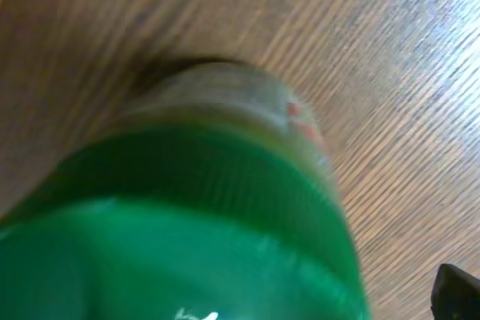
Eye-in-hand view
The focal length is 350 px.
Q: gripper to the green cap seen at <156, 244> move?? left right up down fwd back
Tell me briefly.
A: That's 0.012 m to the left, 0.044 m up and 0.038 m back.
